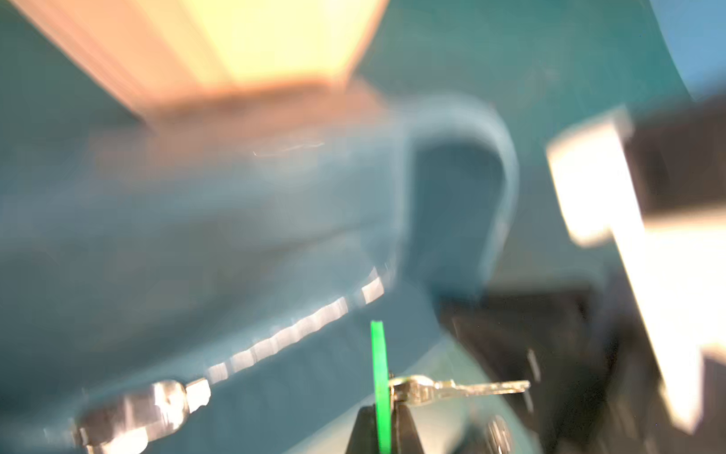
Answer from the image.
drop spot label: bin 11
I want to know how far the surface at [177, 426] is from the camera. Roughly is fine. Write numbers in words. Eighteen centimetres
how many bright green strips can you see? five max just one
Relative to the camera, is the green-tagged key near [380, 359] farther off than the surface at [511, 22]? No
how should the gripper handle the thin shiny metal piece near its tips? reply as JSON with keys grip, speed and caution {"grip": "light but firm pinch on the flat green part", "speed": "slow", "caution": "keep the protruding metal end from catching on nearby objects"}
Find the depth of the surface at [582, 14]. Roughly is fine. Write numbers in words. Thirty-four centimetres
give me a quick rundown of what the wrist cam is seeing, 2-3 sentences A blurry blue-grey plastic container fills much of the left side, with bright glints along its inside. At the bottom, near the dark gripper tips, there's a thin bright green piece with a slim shiny metal part sticking out to the right. The background is teal-green, with an orange-yellow shape at the top and out-of-focus black and white shapes on the right.
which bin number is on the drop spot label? The label says bin 11.
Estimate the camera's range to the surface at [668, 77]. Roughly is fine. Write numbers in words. Thirty-six centimetres
